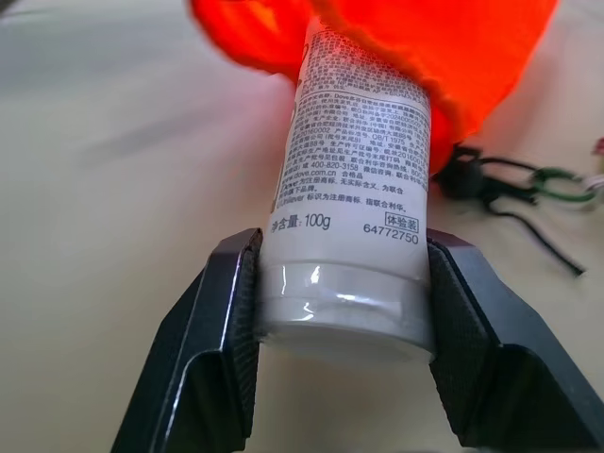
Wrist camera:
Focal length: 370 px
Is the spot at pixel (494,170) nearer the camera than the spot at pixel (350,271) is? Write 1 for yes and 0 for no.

0

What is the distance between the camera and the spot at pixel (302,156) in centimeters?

Along the camera's viewing axis, the spot at pixel (302,156) is 9.0 cm out.

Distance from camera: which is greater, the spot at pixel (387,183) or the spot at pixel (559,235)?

As for the spot at pixel (387,183) and the spot at pixel (559,235), the farther away is the spot at pixel (559,235).

